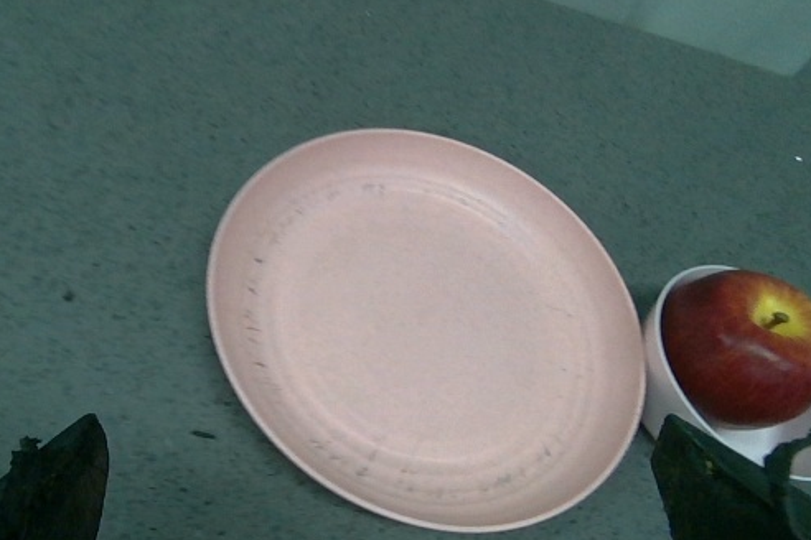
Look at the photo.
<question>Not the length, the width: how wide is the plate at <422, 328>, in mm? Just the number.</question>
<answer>223</answer>
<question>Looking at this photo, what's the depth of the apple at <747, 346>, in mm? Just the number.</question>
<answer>305</answer>
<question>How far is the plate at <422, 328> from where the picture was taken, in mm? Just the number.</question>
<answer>345</answer>
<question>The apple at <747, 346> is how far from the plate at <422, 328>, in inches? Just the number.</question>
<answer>6.0</answer>
